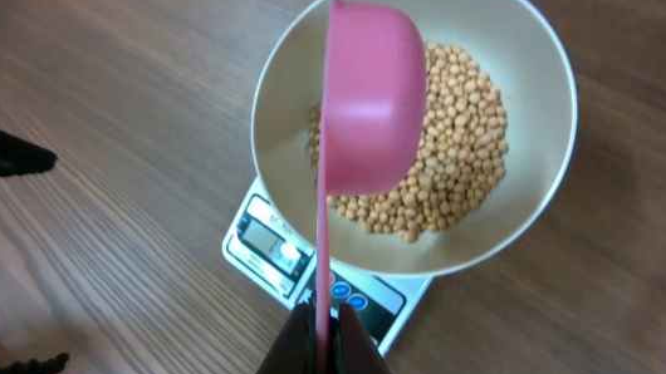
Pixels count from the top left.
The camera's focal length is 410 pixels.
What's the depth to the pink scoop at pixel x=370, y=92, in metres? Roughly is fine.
0.11 m
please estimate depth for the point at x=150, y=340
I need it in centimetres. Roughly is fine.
36 cm
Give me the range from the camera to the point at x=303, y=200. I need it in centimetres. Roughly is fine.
25 cm
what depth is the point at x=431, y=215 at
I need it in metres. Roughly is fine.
0.25 m
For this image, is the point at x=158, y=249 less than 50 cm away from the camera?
Yes
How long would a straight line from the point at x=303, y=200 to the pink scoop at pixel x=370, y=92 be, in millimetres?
153 mm
